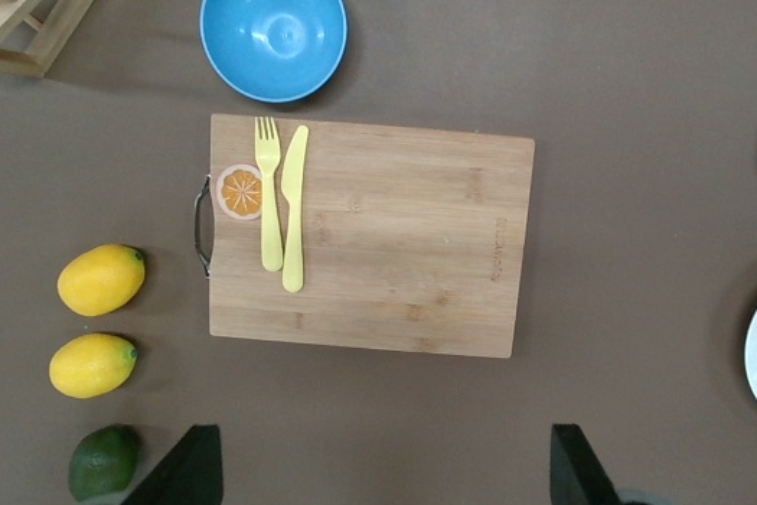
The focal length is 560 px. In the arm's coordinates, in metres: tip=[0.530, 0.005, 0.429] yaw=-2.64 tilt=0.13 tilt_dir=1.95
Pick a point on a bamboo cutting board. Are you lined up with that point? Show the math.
Bamboo cutting board: pixel (415, 212)
Where the gripper would land: (418, 198)
Error right in the image ≈ -0.003 m
Error up in the image ≈ -0.016 m
Image right, in the arm's axes = (cos(yaw), sin(yaw)) = (cos(-2.64), sin(-2.64)) = (-0.877, -0.481)
Image up, in the arm's axes = (-sin(yaw), cos(yaw)) = (0.481, -0.877)
Move = error right * image right + error up * image up = -0.003 * (-0.877, -0.481) + (-0.016) * (0.481, -0.877) = (-0.005, 0.015) m
New position = tip + move = (0.530, 0.005) + (-0.005, 0.015) = (0.525, 0.020) m
Length of the move = sqrt((-0.005)^2 + 0.015^2) = 0.016 m
Lined up (within 0.02 m)? 0.016 < 0.02, so yes
